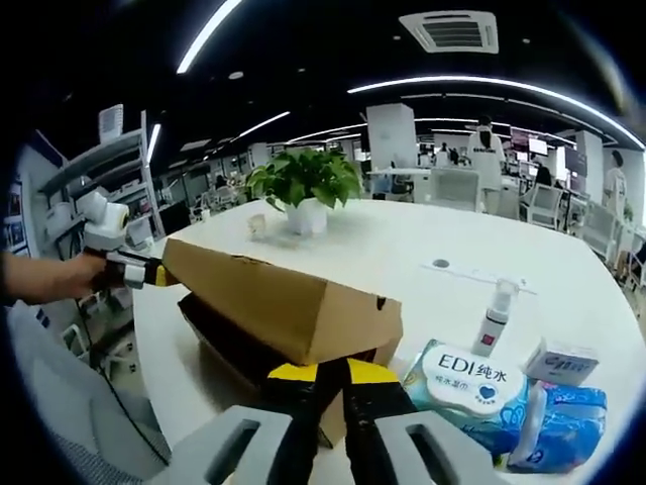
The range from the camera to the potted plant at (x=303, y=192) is 0.57 m.
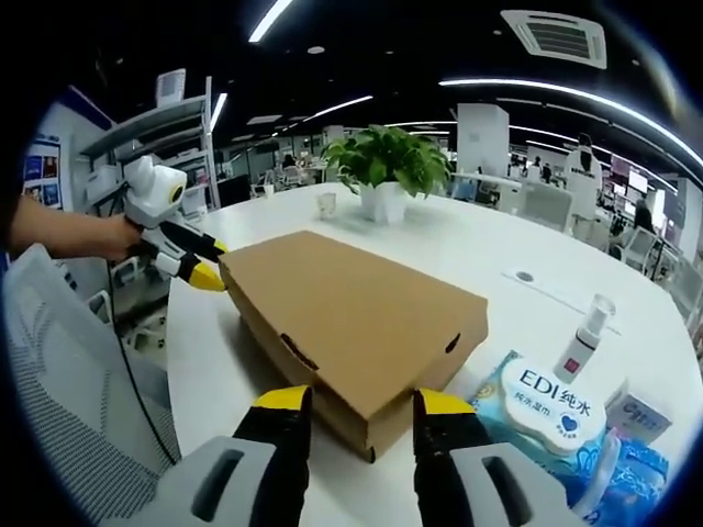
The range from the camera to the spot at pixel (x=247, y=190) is 2.38 m.
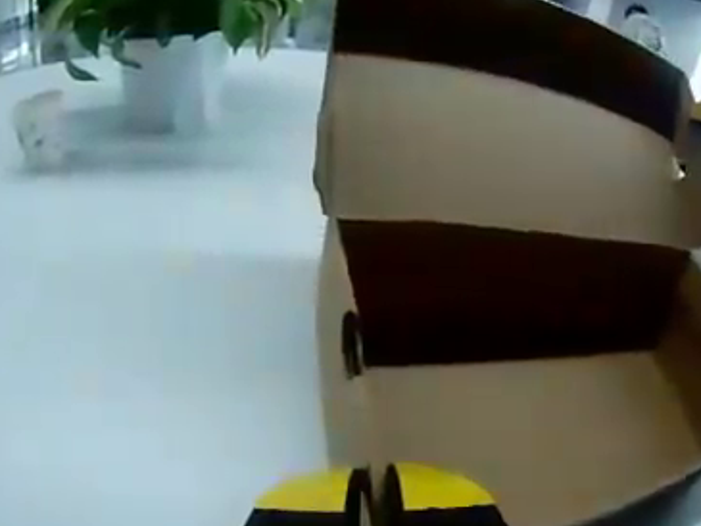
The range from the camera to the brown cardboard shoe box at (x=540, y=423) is 0.21 m.
